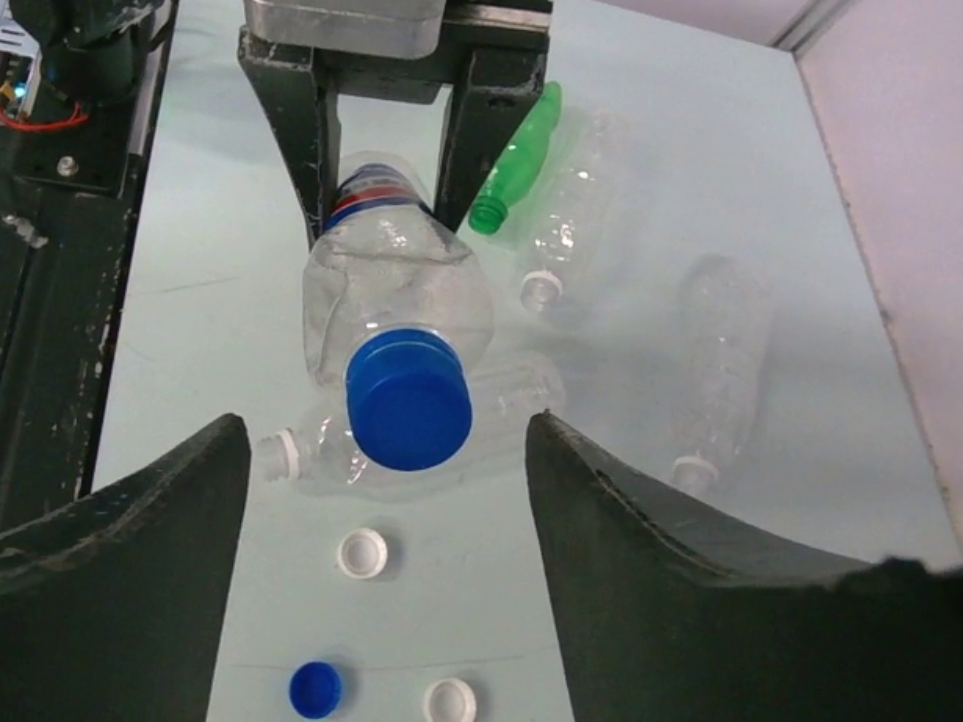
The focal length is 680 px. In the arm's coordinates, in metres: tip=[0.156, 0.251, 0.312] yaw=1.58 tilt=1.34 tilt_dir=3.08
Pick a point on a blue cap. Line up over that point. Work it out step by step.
Blue cap: pixel (313, 689)
Going straight down, the gripper lands at: (375, 438)
Error right in the image ≈ 0.038 m (measured parallel to the ground, though from here the point appears left of the landing spot)
Error up in the image ≈ -0.060 m
Image right, in the arm's axes = (cos(yaw), sin(yaw)) = (cos(1.58), sin(1.58)) = (-0.009, 1.000)
Image up, in the arm's axes = (-sin(yaw), cos(yaw)) = (-1.000, -0.009)
Move = error right × image right + error up × image up = 0.038 × (-0.009, 1.000) + (-0.060) × (-1.000, -0.009) = (0.060, 0.039) m
New position = tip + move = (0.156, 0.251) + (0.060, 0.039) = (0.216, 0.290) m
Distance to move = √(0.060² + 0.039²) = 0.072 m
Lined up before moving (within 0.02 m)? 0.072 ≥ 0.02, so no
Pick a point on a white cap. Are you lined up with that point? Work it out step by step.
White cap: pixel (364, 555)
Going straight down, the gripper lands at: (375, 438)
Error right in the image ≈ 0.068 m
Error up in the image ≈ 0.018 m (measured parallel to the ground, though from here the point appears below the landing spot)
Image right, in the arm's axes = (cos(yaw), sin(yaw)) = (cos(1.58), sin(1.58)) = (-0.009, 1.000)
Image up, in the arm's axes = (-sin(yaw), cos(yaw)) = (-1.000, -0.009)
Move = error right × image right + error up × image up = 0.068 × (-0.009, 1.000) + 0.018 × (-1.000, -0.009) = (-0.019, 0.068) m
New position = tip + move = (0.156, 0.251) + (-0.019, 0.068) = (0.137, 0.319) m
Distance to move = √((-0.019)² + 0.068²) = 0.071 m
Lined up (within 0.02 m)? 0.071 ≥ 0.02, so no
